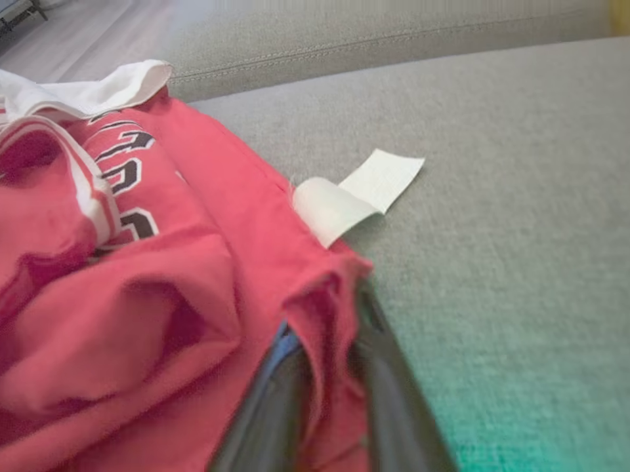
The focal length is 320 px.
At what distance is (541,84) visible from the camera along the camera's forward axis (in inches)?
6.80

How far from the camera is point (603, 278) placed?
0.10 m

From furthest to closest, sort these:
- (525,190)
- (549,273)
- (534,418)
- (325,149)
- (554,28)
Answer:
(554,28)
(325,149)
(525,190)
(549,273)
(534,418)

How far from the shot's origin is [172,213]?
0.13 metres

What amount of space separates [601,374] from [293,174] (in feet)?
0.43

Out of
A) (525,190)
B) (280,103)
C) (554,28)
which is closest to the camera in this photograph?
(525,190)

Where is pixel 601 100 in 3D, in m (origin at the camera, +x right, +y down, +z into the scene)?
(0.141, -0.067, 0.154)

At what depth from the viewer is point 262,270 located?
4.40 inches

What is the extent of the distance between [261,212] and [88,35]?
225.3 cm

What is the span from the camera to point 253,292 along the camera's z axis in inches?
4.20

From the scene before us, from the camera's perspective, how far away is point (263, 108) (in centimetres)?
21.1

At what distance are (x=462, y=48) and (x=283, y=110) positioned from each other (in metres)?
0.24

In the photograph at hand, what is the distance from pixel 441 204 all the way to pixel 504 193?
0.082 ft

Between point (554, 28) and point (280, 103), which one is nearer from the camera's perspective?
point (280, 103)

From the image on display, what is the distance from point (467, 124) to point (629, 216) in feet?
0.26

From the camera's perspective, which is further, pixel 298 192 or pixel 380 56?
pixel 380 56

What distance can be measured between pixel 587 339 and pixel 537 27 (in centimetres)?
36.6

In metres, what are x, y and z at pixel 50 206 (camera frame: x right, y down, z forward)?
(-0.113, -0.013, 0.142)

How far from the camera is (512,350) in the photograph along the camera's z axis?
0.09 metres

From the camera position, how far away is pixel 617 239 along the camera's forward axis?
10.3 cm

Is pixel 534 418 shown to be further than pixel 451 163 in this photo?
No

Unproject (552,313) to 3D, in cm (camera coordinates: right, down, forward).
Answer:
(7.2, 2.3, 9.2)

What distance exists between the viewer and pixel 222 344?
0.301 ft
